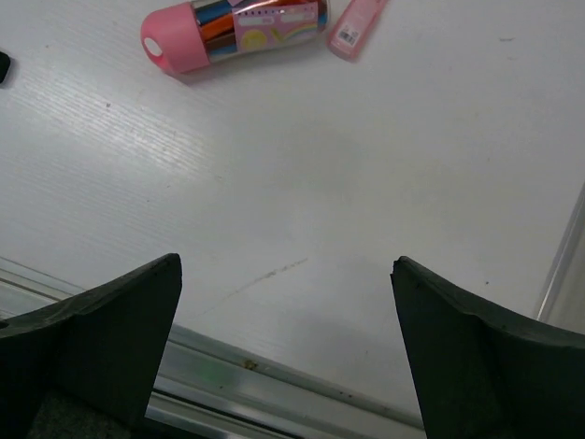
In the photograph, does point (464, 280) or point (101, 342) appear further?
point (464, 280)

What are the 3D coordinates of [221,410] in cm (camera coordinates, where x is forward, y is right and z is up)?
(29.7, -5.8, -15.4)

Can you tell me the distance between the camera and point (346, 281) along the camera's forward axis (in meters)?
0.302

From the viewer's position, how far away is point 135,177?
283 millimetres

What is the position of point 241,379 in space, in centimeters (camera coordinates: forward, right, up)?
(30.0, -4.1, -13.1)

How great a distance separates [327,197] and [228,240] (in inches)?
3.40

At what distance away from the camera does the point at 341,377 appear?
305 mm

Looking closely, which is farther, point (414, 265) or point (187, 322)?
point (187, 322)

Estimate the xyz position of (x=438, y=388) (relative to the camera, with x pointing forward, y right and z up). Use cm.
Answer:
(9.9, 4.0, -4.6)

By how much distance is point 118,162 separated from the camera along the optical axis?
281 mm

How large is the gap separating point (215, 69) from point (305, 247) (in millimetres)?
158

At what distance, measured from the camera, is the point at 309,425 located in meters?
0.308

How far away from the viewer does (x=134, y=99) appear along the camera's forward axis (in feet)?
0.921

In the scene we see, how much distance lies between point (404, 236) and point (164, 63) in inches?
8.96

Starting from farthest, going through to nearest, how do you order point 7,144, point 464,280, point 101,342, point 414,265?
point 464,280, point 7,144, point 414,265, point 101,342

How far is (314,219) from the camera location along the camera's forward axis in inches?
11.73

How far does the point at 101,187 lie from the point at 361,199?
20.4 centimetres

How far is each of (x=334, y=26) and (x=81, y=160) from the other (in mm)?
223

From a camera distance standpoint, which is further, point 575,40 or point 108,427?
point 575,40

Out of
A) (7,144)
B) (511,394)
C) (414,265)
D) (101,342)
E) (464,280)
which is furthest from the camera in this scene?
(464,280)

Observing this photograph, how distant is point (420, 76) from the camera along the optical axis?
0.303 m

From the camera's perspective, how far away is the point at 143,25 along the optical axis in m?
0.245

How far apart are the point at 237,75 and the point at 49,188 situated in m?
0.167
